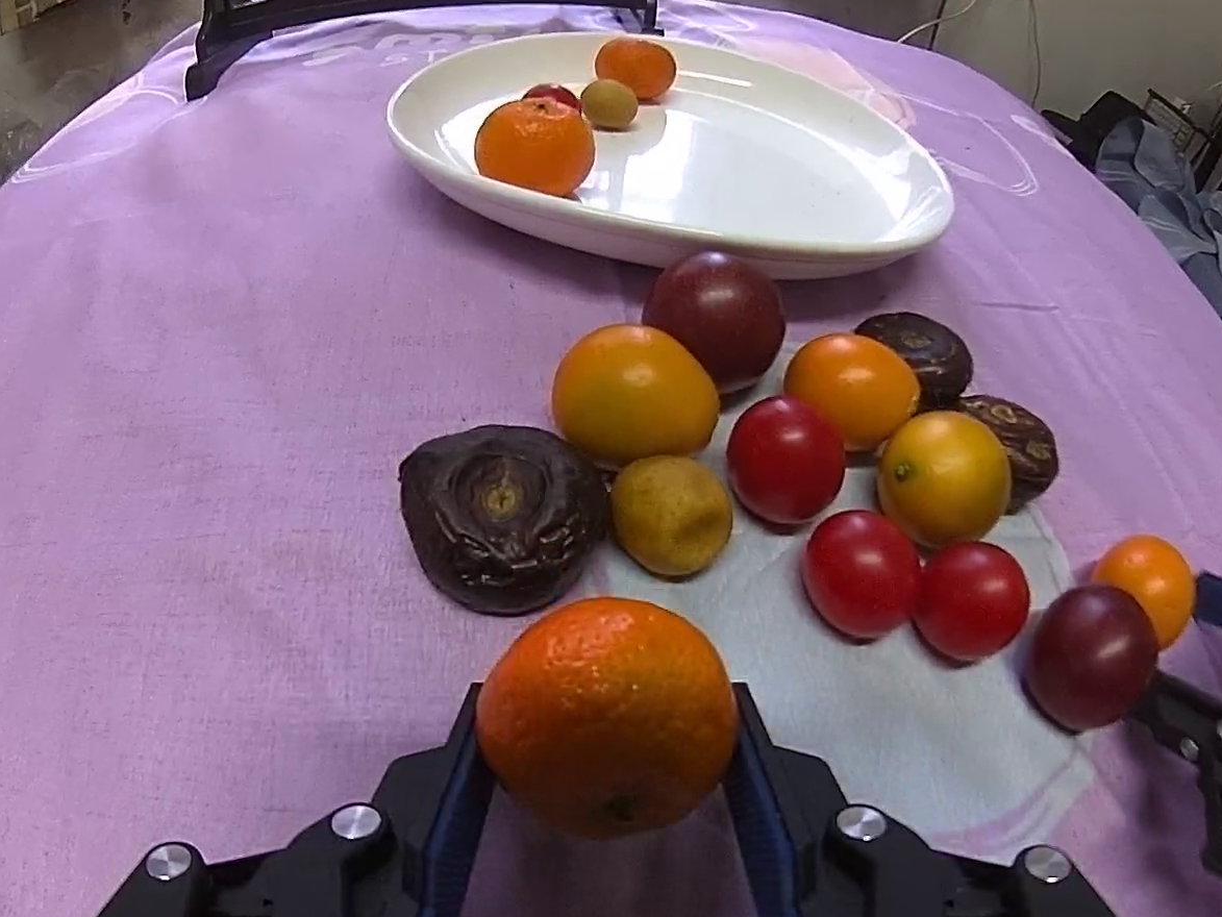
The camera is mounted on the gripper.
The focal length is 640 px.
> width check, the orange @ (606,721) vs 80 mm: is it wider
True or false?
False.
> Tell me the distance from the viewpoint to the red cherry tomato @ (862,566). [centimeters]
The red cherry tomato @ (862,566) sits about 13.6 cm away.
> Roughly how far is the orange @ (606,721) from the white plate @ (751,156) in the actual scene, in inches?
Somewhere around 11.4 in.
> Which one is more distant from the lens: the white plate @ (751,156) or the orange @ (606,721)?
The farther one is the white plate.
